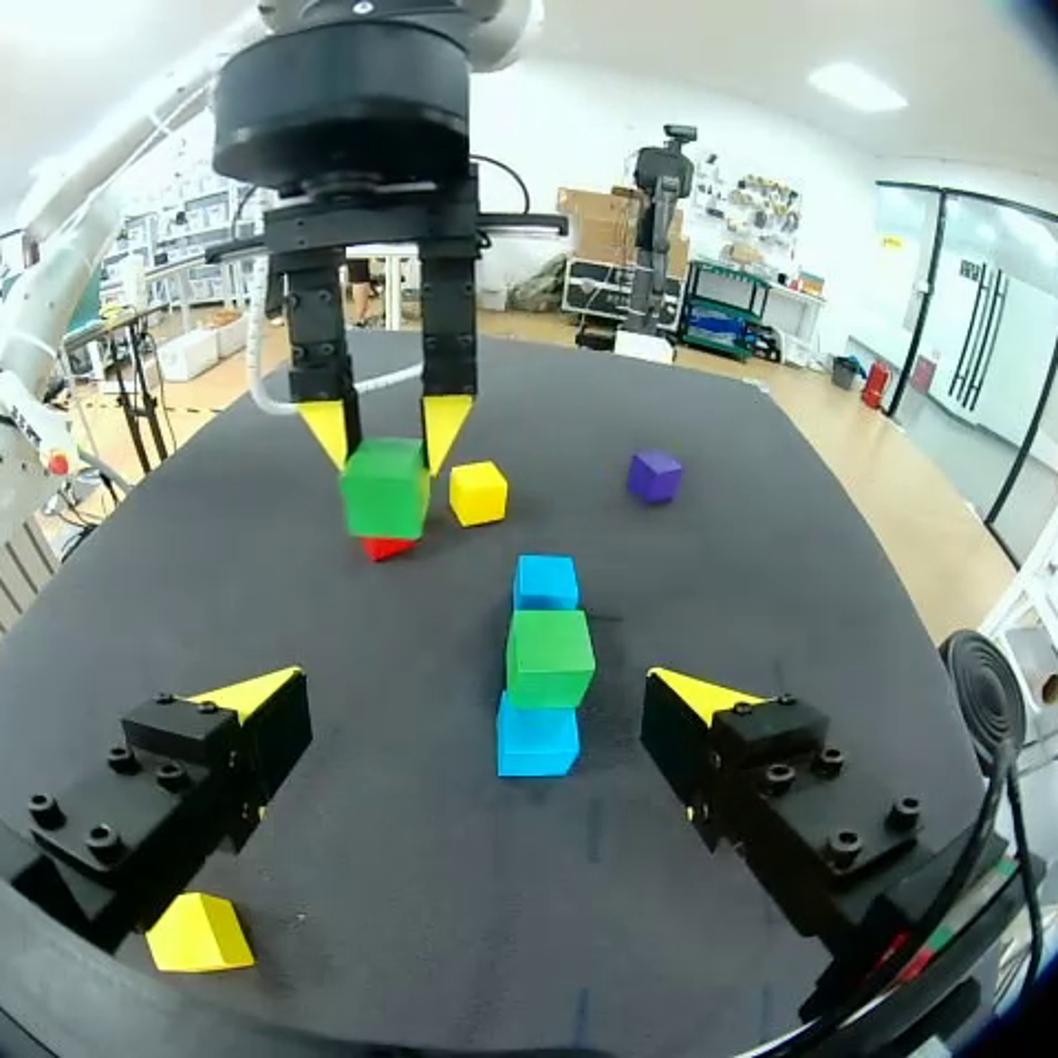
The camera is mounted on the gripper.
After a horizontal flip of the image, would the yellow cube seen at column 474, row 486 sit on the right side of the purple cube seen at column 657, row 472? Yes.
If a vertical line swept across the image from left to right, which would it hit last: the yellow cube seen at column 474, row 486 or the purple cube seen at column 657, row 472? The purple cube.
Sweeping upward from the bottom border of the picture, would the purple cube seen at column 657, row 472 be reached before the green cube seen at column 549, row 640? No.
